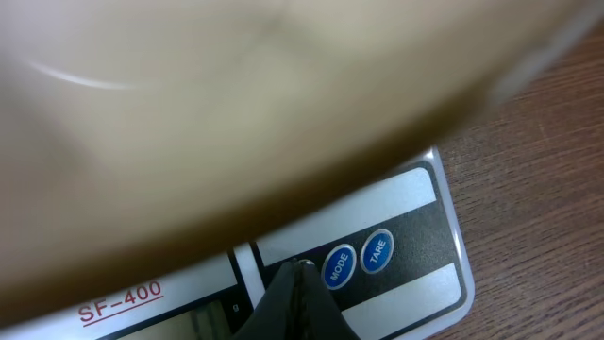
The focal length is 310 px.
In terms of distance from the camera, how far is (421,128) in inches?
4.82

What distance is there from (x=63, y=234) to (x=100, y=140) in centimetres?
2.8

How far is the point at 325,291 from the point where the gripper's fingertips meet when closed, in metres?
0.023

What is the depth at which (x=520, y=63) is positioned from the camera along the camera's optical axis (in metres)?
0.146

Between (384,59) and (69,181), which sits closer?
(69,181)

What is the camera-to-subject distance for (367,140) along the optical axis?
108 millimetres

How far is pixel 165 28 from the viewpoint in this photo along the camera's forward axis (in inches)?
3.26

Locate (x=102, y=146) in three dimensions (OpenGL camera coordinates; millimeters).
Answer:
(-56, 7, -86)

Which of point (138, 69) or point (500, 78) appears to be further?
point (500, 78)

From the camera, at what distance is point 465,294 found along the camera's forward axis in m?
0.112

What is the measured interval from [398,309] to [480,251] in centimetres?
5.2

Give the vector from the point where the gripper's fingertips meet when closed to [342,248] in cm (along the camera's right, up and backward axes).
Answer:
(1.4, 0.8, -0.6)

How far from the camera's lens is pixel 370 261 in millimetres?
104

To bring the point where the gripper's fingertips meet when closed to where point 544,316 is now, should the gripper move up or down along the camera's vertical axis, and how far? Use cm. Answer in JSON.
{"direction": "down", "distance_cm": 3.0}

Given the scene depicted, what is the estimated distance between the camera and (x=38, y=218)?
83 millimetres

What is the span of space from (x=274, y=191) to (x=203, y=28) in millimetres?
51

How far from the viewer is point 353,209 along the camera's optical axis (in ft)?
0.336

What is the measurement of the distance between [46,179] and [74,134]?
0.047 ft

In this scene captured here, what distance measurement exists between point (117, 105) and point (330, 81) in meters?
0.065

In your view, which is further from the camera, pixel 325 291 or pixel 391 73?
pixel 391 73

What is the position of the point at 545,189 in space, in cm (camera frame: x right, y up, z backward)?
(11.2, -0.9, -14.1)

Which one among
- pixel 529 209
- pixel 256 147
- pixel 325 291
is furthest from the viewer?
pixel 529 209

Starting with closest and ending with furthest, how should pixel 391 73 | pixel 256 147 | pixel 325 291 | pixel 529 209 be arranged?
pixel 325 291, pixel 256 147, pixel 391 73, pixel 529 209

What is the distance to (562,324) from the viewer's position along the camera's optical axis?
134 mm

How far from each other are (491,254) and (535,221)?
0.092ft

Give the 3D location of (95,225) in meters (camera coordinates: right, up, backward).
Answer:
(-0.058, -0.015, -0.085)

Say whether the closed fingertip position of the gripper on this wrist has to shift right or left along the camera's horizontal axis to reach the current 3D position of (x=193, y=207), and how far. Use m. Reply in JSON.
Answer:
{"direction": "left", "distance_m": 0.031}
